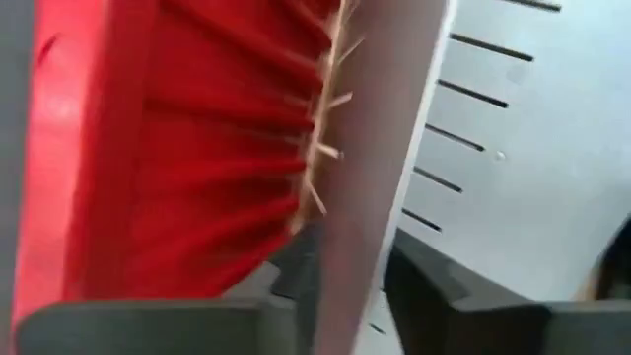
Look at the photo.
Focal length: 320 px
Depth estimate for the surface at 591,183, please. Roughly 20.6 centimetres
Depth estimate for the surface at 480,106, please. Roughly 22.4 centimetres
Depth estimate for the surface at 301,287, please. Roughly 6.2 centimetres
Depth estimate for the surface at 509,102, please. Roughly 21.8 centimetres
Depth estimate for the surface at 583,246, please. Roughly 21.0 centimetres
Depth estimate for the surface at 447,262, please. Roughly 7.3 centimetres
